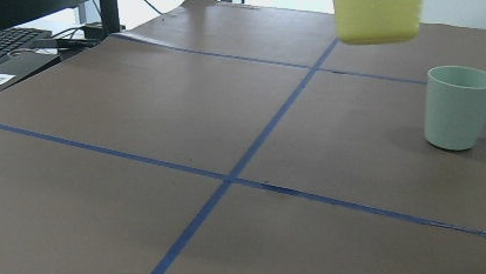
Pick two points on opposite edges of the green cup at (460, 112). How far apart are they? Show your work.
True size ≈ 10.0 cm
Opposite edges: (458, 149), (464, 67)
Size in pixels = √((464 − 458)² + (149 − 67)²) = 82 px
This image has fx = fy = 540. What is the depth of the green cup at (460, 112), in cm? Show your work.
Depth = focal length × true size / size in pixels = 540 × 10.0 / 82 = 65.9 cm
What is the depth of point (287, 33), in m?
1.094
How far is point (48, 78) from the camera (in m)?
0.866
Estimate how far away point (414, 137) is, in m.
0.685
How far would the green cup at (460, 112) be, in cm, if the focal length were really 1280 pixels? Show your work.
Depth = focal length × true size / size in pixels = 1280 × 10.0 / 82 = 156.1 cm
